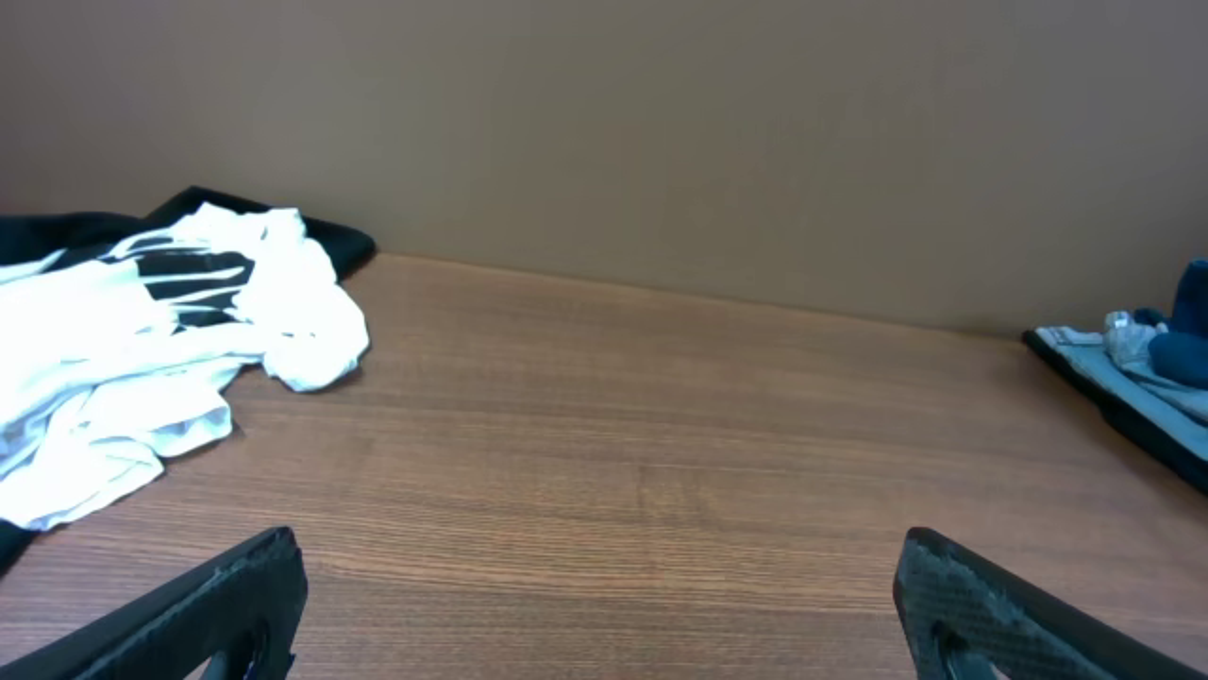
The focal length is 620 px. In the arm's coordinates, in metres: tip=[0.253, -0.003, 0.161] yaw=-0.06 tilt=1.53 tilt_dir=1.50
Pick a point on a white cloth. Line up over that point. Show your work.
White cloth: at (116, 376)
Going straight down, the gripper lands: below the image
Gap right in the image ≈ -0.246 m
Gap up in the image ≈ 0.216 m
Image right, in the arm's axes = (cos(yaw), sin(yaw)) = (cos(-0.06), sin(-0.06)) = (0.998, -0.060)
Image up, in the arm's axes = (-sin(yaw), cos(yaw)) = (0.060, 0.998)
Move = gap right × image right + gap up × image up = -0.246 × (0.998, -0.060) + 0.216 × (0.060, 0.998) = (-0.233, 0.230) m
Target = tip + move = (0.253, -0.003) + (-0.233, 0.230) = (0.020, 0.227) m
Distance to move = √((-0.233)² + 0.230²) = 0.327 m
Lined up to begin with (within 0.02 m)? 0.327 ≥ 0.02, so no
